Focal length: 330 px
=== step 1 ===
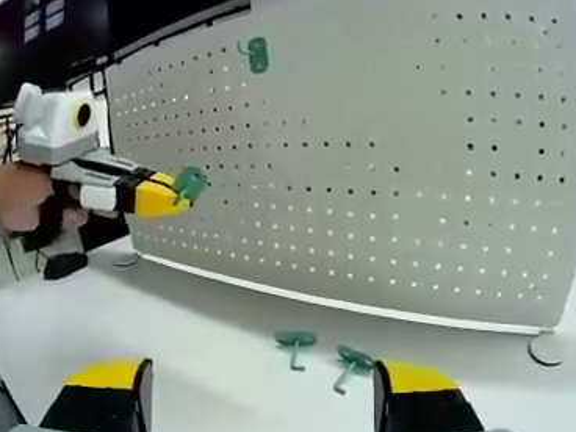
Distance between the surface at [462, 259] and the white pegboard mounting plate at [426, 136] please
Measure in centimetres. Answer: 13.4 centimetres.
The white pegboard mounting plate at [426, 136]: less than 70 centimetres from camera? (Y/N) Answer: Y.
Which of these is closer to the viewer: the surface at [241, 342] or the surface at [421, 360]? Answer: The surface at [421, 360].
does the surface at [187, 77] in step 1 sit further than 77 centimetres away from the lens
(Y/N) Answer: N.
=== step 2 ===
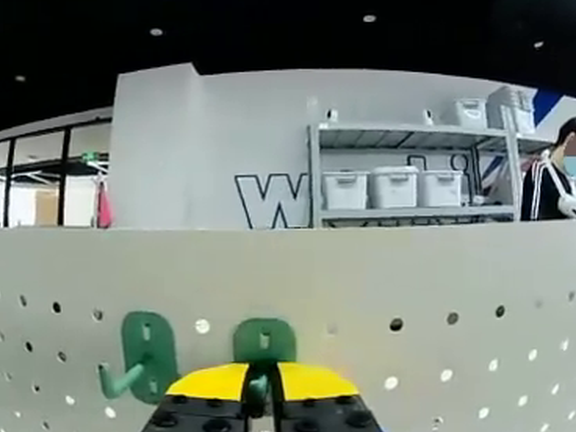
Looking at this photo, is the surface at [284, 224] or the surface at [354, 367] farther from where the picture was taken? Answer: The surface at [284, 224].
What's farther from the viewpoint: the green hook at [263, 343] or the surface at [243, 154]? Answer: The surface at [243, 154].
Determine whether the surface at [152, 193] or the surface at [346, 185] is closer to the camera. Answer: The surface at [346, 185].
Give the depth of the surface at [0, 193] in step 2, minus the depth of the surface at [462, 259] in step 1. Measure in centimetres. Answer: 279.5 centimetres.
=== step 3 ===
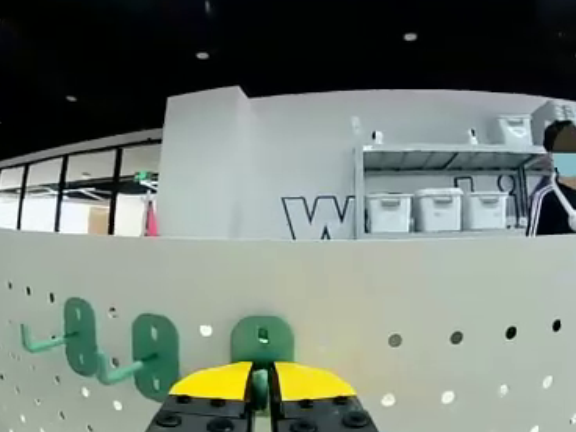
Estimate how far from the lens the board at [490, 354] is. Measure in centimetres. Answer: 10.9 centimetres.
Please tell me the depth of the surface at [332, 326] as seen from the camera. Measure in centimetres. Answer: 12.2 centimetres.
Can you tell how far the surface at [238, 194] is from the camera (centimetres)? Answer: 276.3 centimetres.
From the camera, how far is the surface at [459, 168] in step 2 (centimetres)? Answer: 260.2 centimetres.
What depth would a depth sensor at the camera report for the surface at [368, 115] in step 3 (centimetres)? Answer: 271.0 centimetres.
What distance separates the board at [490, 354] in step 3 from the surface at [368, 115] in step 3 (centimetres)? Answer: 282.8 centimetres.
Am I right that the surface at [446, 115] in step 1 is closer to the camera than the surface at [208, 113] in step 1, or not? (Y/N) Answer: Y.
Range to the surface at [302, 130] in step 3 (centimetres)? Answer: 280.3 centimetres.
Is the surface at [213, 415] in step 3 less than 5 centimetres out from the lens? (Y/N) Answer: N.
